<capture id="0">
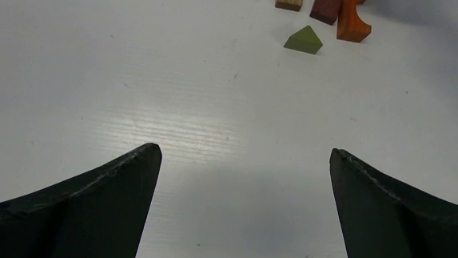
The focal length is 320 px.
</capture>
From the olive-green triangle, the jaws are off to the left as seen in the photo.
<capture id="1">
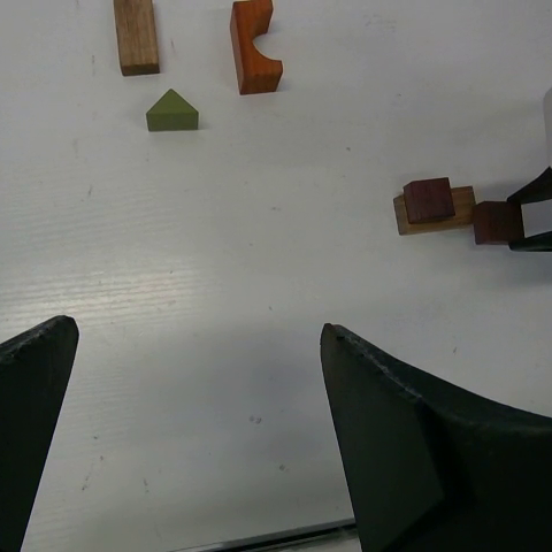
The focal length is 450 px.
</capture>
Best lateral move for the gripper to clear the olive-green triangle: right.
